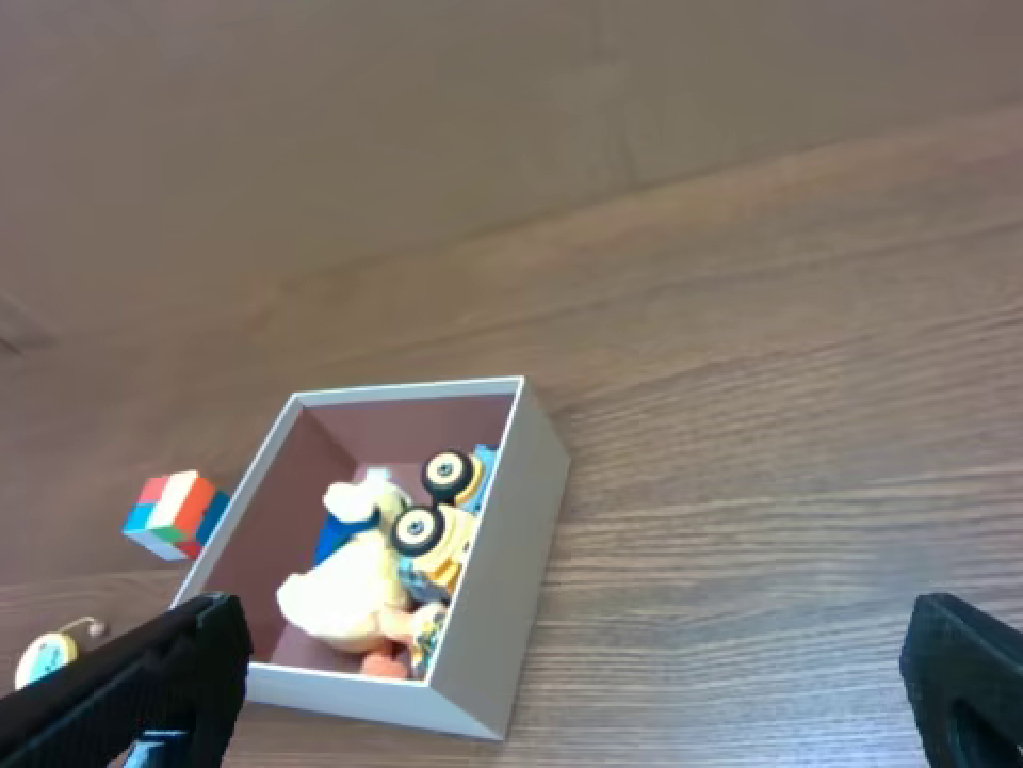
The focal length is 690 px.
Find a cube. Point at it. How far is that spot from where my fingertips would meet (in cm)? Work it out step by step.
Where the fingertips would meet: pixel (563, 635), depth ≈ 9.5 cm
Cube: pixel (180, 504), depth ≈ 53.4 cm
Forward = object depth - fingertip depth = 53.4 - 9.5 = 43.9 cm
Right of the fingertips ≈ -29.9 cm
Down from the fingertips ≈ 6.1 cm
Total distance = sqrt(forward^2 + right^2 + down^2) = sqrt(43.9^2 + (-29.9)^2 + 6.1^2) = 53.5 cm
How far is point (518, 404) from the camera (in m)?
0.422
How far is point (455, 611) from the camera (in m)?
0.342
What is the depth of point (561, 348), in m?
0.581
